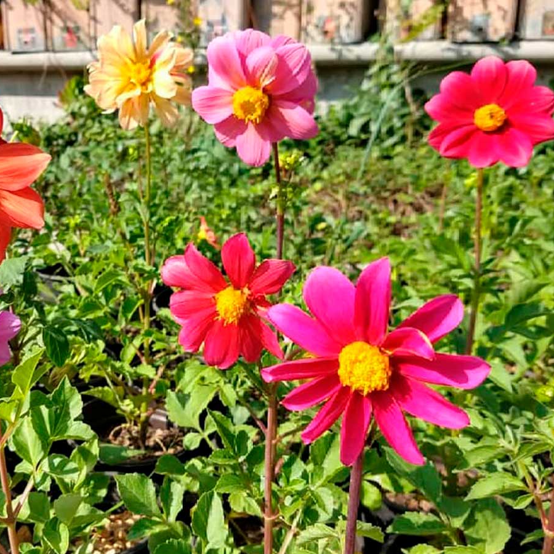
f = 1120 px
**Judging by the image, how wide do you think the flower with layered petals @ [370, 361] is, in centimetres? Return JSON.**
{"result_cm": 9.0}

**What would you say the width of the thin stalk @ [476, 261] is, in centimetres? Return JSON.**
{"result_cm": 0.4}

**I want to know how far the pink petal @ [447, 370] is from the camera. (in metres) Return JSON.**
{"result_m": 0.438}

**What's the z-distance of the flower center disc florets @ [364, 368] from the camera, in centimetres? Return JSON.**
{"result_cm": 44.1}

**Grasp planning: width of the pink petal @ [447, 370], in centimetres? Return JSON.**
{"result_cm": 1.2}

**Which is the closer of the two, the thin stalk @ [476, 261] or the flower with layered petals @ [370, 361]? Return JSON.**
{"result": "flower with layered petals"}

